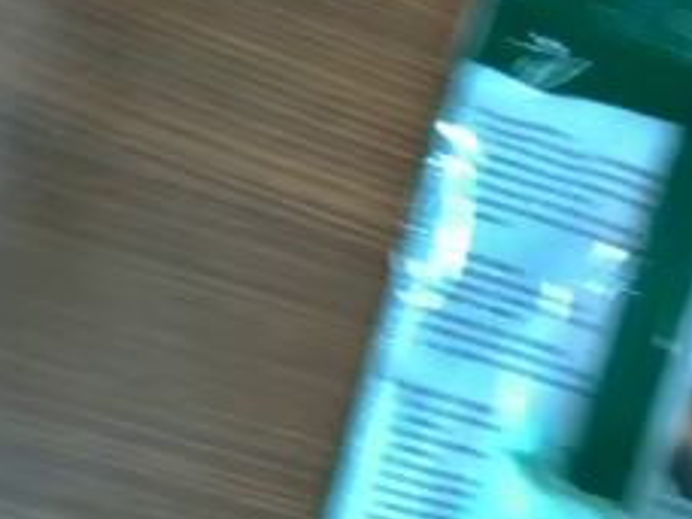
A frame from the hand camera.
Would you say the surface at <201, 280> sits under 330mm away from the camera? Yes.
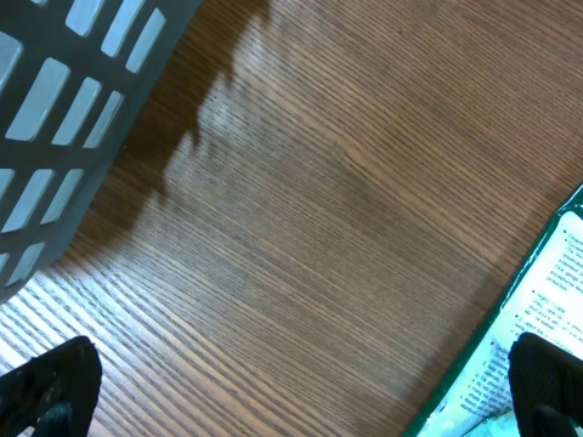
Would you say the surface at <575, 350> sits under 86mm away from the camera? No.
